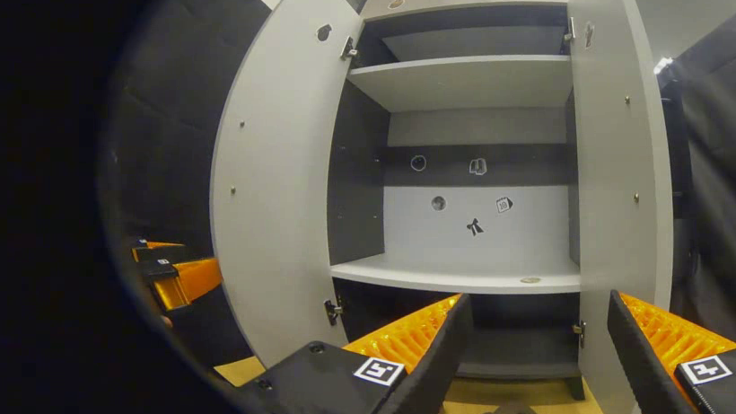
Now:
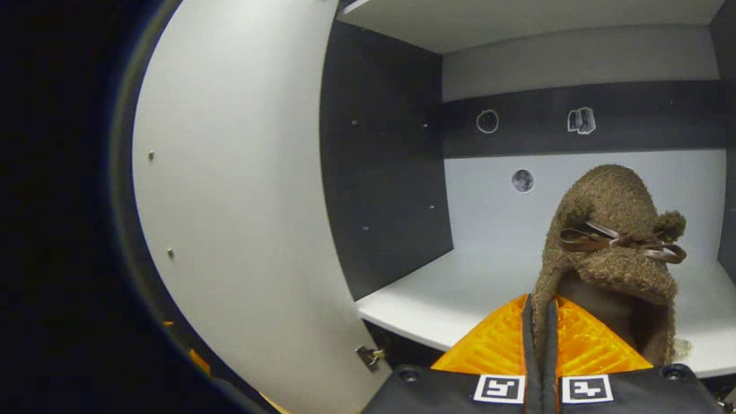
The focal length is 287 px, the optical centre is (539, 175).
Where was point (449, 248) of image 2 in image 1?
[381, 250]
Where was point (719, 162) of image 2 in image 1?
[563, 193]
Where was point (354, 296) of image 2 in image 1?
[330, 262]
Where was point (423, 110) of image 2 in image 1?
[376, 149]
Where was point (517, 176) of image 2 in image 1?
[435, 200]
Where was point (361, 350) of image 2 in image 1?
[327, 303]
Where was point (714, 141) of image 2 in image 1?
[559, 181]
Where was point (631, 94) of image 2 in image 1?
[509, 151]
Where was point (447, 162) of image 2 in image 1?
[386, 188]
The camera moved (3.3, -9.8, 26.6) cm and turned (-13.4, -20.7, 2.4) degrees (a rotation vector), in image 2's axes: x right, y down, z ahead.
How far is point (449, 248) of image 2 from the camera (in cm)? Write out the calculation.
Match in image 1: (381, 250)
Lens distortion: too large to triangulate
Estimated depth: about 53.3 cm
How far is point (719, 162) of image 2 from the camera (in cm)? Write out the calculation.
Match in image 1: (563, 193)
Lens distortion: too large to triangulate
Estimated depth: about 38.4 cm
